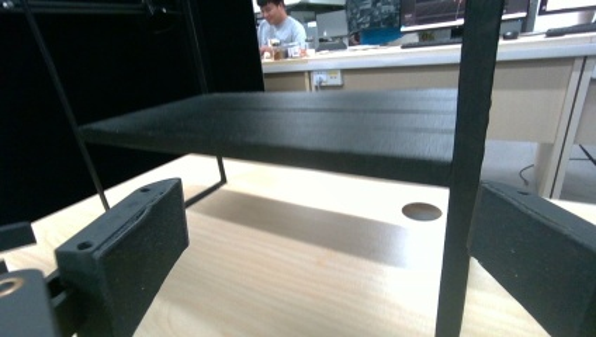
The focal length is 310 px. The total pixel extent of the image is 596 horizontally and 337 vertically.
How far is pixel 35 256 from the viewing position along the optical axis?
1.097 ft

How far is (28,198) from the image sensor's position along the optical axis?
3.400 feet

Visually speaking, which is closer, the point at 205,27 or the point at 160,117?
the point at 160,117

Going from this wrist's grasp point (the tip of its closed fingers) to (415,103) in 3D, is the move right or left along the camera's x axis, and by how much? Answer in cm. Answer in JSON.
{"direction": "right", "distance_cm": 8.3}

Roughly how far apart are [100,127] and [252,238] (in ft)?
0.601

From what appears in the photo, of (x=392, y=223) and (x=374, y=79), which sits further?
(x=374, y=79)

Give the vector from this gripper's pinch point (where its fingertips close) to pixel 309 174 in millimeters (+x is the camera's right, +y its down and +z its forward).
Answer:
(10, 3, 354)

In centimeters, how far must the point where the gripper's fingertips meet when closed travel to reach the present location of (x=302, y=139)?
6.9

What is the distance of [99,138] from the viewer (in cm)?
27.7

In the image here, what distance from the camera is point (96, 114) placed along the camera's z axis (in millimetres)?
1164

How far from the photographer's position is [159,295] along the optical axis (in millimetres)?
261

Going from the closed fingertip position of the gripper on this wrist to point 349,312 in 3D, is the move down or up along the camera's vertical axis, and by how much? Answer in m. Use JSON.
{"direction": "down", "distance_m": 0.100}

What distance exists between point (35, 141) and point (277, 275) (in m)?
1.173

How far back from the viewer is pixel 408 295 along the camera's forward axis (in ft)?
0.769

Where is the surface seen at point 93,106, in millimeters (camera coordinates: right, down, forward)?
(-775, -238, 1152)

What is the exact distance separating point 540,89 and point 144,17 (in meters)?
1.542

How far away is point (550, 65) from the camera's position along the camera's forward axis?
103.7 cm

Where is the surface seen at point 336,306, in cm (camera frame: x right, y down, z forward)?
(2.9, 10.5, 23.2)

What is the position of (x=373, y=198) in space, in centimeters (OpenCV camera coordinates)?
(9.3, 3.7, 37.8)

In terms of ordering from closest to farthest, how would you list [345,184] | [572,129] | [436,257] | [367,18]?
[436,257] → [345,184] → [572,129] → [367,18]

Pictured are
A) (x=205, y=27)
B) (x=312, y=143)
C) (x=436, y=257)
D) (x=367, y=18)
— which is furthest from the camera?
(x=367, y=18)

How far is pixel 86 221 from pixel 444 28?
5.681 ft

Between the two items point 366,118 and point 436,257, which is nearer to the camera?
point 366,118

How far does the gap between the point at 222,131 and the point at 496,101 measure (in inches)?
49.08

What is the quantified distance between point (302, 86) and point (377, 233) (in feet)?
4.220

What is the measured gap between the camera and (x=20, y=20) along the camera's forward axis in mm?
957

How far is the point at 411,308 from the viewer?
0.223 metres
